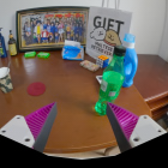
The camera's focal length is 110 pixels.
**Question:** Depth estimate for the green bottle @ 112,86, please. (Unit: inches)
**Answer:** 10.7in

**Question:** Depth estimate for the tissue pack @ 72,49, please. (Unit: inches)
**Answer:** 25.8in

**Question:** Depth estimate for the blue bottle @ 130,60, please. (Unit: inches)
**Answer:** 16.9in

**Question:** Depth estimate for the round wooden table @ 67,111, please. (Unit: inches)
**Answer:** 14.9in

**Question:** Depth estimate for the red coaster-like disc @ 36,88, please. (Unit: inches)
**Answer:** 17.8in

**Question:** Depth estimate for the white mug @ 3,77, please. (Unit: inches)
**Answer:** 13.2in

